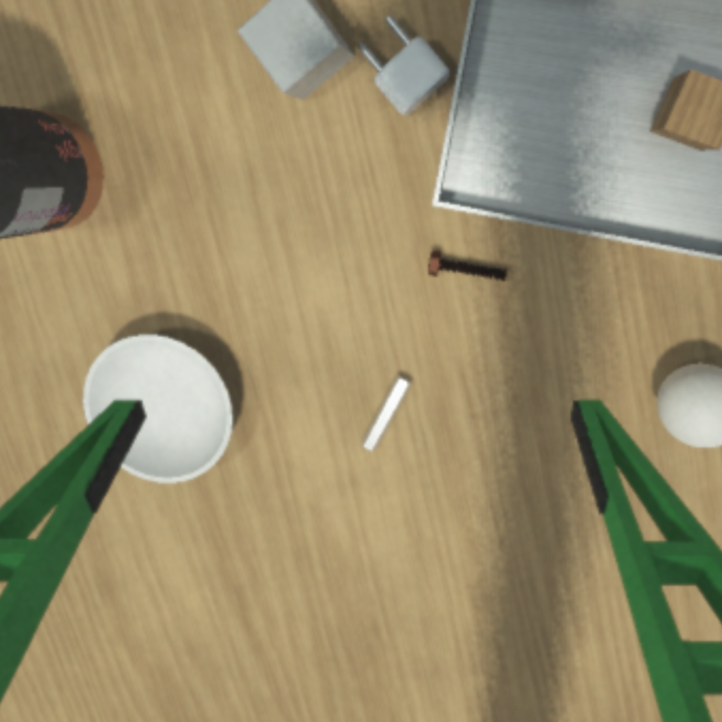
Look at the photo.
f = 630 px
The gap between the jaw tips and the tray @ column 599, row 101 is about 10.4 in.
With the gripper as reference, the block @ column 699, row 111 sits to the right.
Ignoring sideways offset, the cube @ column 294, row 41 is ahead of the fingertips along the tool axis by 9.3 in.
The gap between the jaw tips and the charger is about 9.5 in.
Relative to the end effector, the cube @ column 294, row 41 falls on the left.
